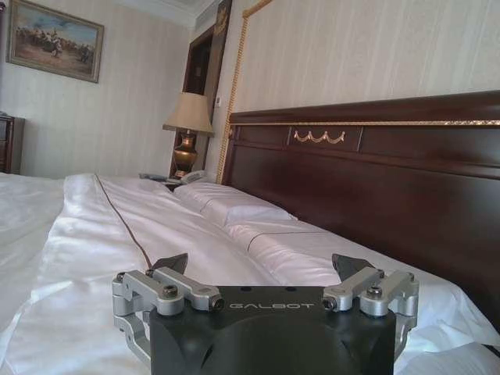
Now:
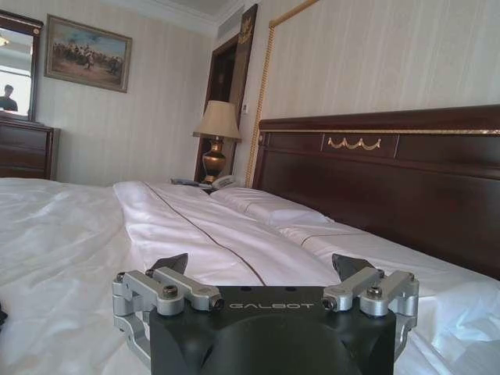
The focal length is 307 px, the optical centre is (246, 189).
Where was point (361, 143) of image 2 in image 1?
[325, 136]
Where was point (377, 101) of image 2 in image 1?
[343, 92]
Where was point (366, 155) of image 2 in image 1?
[330, 149]
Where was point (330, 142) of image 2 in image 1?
[296, 136]
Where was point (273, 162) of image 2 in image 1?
[242, 157]
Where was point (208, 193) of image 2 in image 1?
[171, 188]
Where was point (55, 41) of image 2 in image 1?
[18, 24]
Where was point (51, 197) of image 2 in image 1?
out of view
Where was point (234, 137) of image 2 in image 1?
[206, 131]
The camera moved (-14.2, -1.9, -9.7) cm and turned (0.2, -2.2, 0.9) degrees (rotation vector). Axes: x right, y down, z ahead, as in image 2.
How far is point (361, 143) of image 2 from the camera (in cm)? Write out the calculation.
In image 1: (325, 136)
Lens distortion: small
Without the rotation = (325, 136) rotated by (-0.2, 2.2, -0.9) degrees = (337, 135)
Shift in x = 337 - 361 = -24 px
Pixels from centre = 337 - 246 = 91 px
Depth = (focal length · move right - pixels from centre · move ahead) / shift = (307 · (-14.2) - 91 · (-9.7)) / (-24) = (-4359.4 - (-882.7)) / (-24) = -3476.7 / (-24) = 144.9 cm
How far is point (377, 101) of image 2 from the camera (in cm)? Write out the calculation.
In image 1: (343, 92)
Lens distortion: small
Without the rotation = (343, 92) rotated by (-0.2, 2.2, -0.9) degrees = (354, 90)
Shift in x = 354 - 377 = -23 px
Pixels from centre = 354 - 246 = 108 px
Depth = (focal length · move right - pixels from centre · move ahead) / shift = (307 · (-14.2) - 108 · (-9.7)) / (-23) = (-4359.4 - (-1047.6)) / (-23) = -3311.8 / (-23) = 144.0 cm
